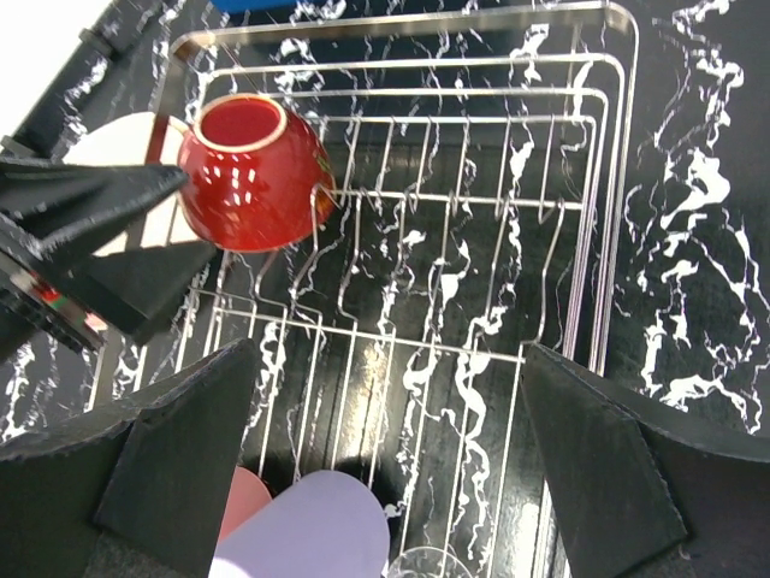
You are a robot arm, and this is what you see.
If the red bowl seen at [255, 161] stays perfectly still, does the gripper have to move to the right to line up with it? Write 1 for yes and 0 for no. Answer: 0
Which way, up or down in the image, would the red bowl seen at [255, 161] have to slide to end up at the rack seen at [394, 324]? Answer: down
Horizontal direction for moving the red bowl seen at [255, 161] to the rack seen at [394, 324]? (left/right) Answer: right
